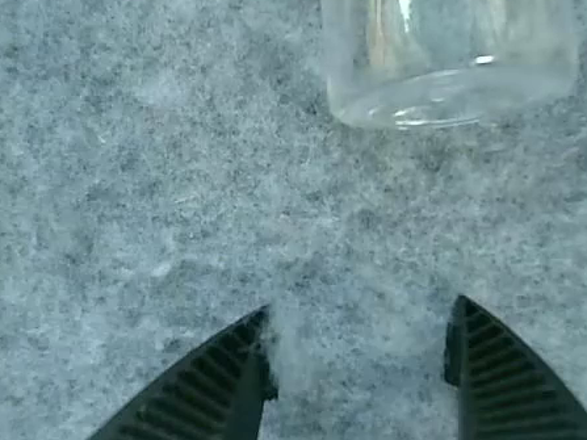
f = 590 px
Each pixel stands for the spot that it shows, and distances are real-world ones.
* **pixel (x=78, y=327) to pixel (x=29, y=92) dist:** 6.1 centimeters
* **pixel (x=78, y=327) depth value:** 15.0 centimeters
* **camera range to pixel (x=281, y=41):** 13.7 centimeters
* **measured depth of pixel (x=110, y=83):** 14.8 centimeters
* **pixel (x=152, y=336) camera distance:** 14.4 centimeters
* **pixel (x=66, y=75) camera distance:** 15.2 centimeters
